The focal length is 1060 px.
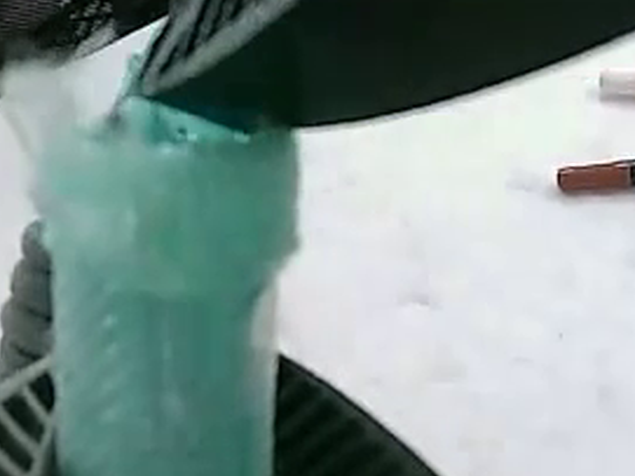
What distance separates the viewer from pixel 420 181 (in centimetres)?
44.3

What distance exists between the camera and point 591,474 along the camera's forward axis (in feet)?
1.078

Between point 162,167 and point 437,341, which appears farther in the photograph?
point 437,341

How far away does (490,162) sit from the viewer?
17.50 inches

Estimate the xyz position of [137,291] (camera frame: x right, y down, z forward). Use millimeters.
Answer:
(-17, 5, 97)

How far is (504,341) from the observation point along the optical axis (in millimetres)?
371

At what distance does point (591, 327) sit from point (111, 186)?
29.8cm

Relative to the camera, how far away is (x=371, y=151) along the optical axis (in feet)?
1.517

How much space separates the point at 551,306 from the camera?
38.0 cm

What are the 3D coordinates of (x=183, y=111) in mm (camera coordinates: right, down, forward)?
(-12, -12, 98)

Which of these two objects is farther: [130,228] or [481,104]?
[481,104]

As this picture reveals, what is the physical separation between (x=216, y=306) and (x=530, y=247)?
0.317m

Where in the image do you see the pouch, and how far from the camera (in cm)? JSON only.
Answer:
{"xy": [153, 341], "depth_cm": 9.8}

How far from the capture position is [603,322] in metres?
0.371

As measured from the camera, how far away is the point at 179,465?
103 millimetres

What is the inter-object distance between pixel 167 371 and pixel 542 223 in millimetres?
328

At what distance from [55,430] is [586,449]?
250 mm
